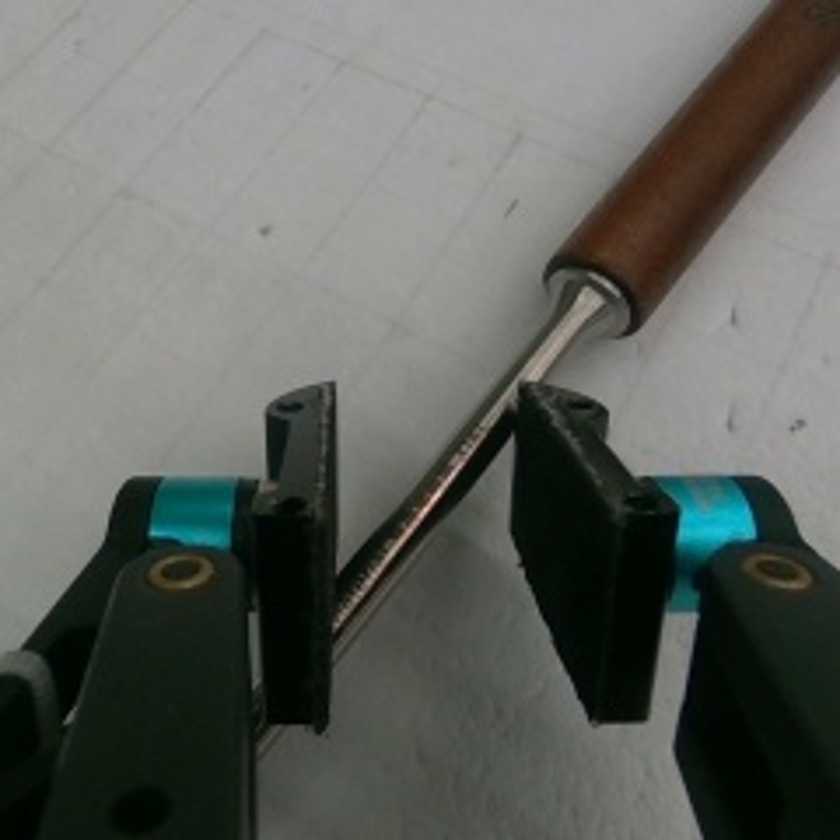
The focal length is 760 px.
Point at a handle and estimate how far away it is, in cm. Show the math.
Position in the image: (642, 236)
Edges: (680, 110), (758, 170)
Size in pixels = √((758 - 680)² + (170 - 110)²) = 98 px
Physical size ≈ 1.6 cm
Distance from the camera = focal length · physical size / size in pixels = 760 · 1.6 / 98 = 12.4 cm
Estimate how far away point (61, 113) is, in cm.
14.9
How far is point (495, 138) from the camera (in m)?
0.142
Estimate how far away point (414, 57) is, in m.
0.151
